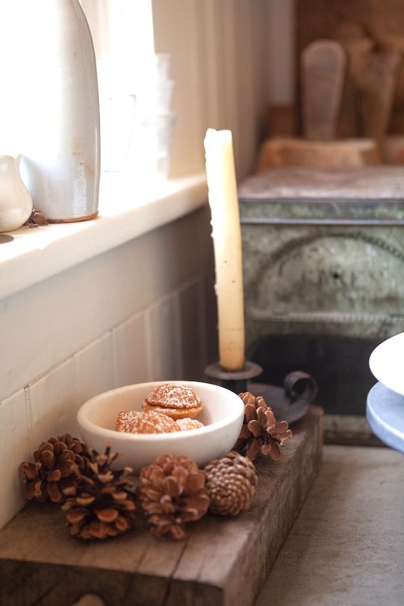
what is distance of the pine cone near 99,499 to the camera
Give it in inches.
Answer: Estimated at 33.4 inches.
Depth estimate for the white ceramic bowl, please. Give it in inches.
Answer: 33.9 inches or so.
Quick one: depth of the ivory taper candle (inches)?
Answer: The ivory taper candle sits about 39.4 inches away.
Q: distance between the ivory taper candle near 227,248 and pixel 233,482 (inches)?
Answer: That's roughly 8.7 inches.
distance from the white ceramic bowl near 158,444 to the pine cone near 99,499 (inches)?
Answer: Estimated: 2.2 inches.
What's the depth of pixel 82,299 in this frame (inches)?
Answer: 38.8 inches from the camera.
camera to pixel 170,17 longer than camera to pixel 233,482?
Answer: Yes.
